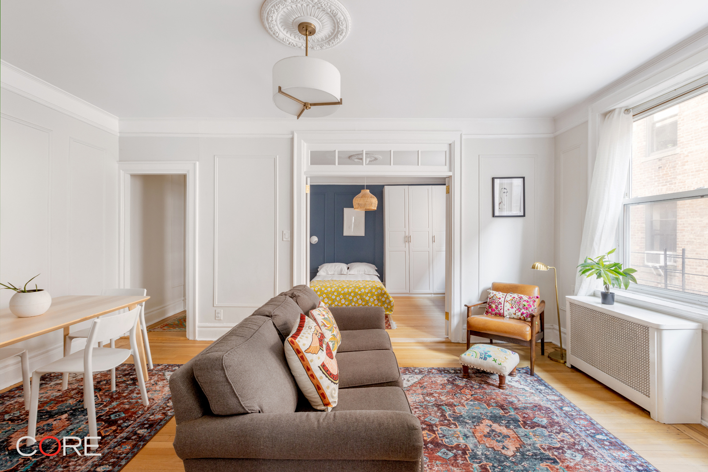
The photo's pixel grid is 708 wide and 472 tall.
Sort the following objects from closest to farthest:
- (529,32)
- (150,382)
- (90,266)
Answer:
(529,32) → (150,382) → (90,266)

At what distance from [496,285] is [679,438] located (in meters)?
1.84

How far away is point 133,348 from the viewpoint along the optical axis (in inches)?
90.5

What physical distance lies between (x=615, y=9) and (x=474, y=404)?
2705 millimetres

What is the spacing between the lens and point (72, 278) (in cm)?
319

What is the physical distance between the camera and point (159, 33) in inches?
84.9

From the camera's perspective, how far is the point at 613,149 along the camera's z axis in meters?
2.90

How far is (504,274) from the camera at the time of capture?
150 inches

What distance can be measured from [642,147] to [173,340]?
16.8ft

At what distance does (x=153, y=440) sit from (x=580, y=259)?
12.5 ft

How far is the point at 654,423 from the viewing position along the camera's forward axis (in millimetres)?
2176

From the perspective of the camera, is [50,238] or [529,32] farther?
[50,238]

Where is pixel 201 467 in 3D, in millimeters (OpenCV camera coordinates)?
(-547, 831, 1165)

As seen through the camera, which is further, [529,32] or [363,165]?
[363,165]

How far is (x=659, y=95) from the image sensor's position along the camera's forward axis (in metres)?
2.59

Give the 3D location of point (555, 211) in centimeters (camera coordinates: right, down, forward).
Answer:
(234, -28, 376)

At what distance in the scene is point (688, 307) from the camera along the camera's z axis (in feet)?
7.55

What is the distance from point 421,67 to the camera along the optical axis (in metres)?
2.61

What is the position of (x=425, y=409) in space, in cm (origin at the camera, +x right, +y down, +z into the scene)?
(51, 124, 233)

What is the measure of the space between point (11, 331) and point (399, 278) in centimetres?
547

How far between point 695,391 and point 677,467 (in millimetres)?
690

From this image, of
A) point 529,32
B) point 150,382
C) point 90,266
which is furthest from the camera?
point 90,266
